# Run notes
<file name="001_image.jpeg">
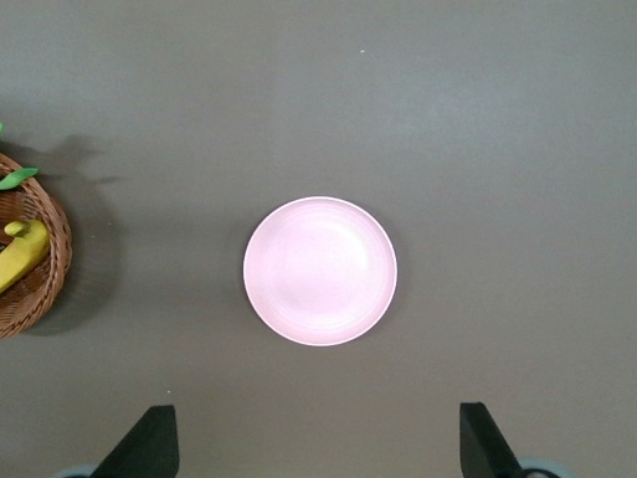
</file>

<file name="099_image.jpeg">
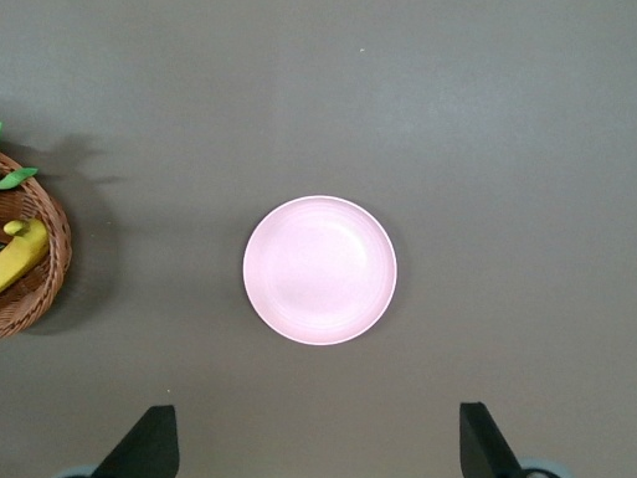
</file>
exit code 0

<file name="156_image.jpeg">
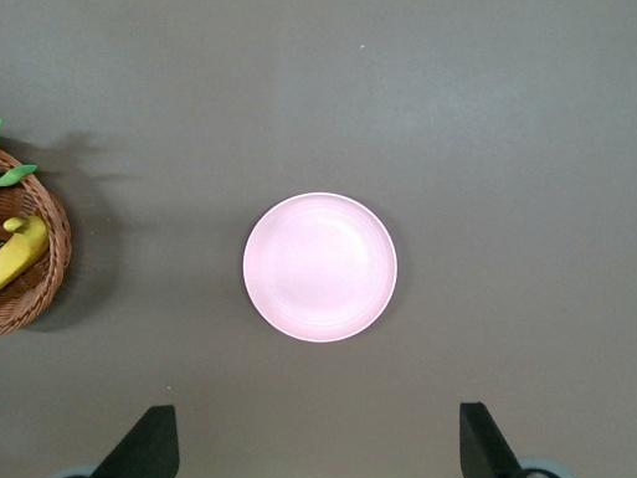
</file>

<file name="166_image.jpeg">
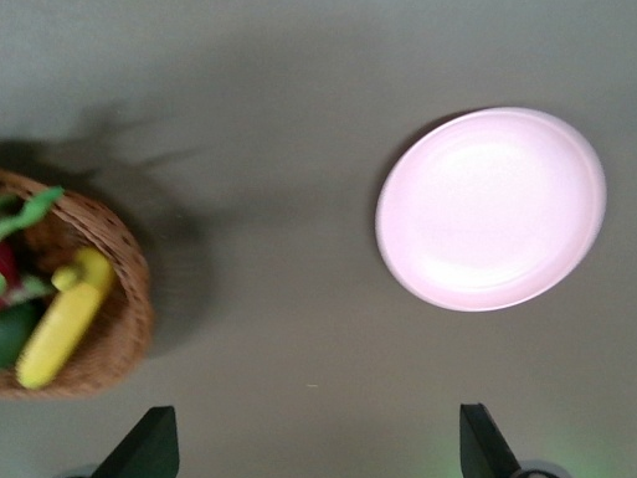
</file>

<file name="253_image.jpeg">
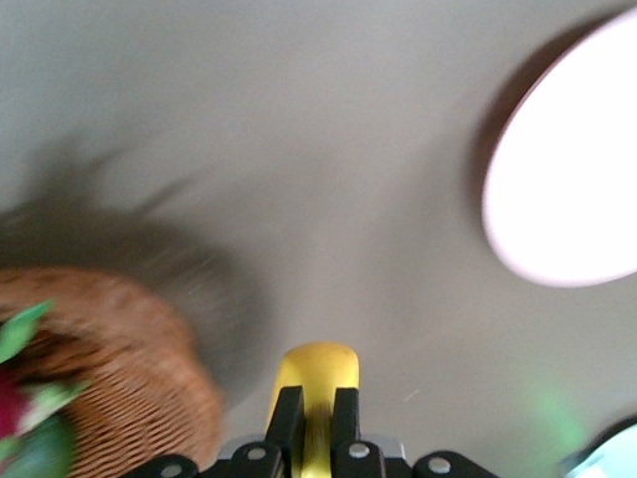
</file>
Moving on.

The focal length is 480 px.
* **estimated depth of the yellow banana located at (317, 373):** 17.2 cm
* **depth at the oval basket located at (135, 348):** 28.7 cm
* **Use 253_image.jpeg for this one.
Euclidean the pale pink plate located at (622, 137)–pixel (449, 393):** 28.0 cm
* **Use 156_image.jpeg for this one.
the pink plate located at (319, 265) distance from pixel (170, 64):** 31.8 cm
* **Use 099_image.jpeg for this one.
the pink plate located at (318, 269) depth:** 63.7 cm
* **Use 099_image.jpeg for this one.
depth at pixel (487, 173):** 60.9 cm
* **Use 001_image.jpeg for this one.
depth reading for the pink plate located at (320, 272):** 63.7 cm
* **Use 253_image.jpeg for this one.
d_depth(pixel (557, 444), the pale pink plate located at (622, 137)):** 24.8 cm
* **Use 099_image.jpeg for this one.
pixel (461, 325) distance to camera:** 64.4 cm
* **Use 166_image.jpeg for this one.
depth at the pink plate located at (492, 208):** 43.3 cm
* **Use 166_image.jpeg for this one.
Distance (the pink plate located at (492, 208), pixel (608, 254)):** 13.6 cm
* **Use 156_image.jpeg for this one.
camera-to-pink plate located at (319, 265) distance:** 63.6 cm
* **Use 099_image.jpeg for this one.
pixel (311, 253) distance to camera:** 63.4 cm
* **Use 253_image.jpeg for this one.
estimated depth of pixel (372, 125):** 29.1 cm
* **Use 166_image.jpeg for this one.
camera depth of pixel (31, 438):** 63.4 cm
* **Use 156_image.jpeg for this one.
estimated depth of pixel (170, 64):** 61.4 cm
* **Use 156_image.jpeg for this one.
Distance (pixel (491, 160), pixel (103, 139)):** 50.0 cm
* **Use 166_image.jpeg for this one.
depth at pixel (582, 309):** 48.6 cm
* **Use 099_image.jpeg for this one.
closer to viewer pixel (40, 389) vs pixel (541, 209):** Pixel (541, 209)
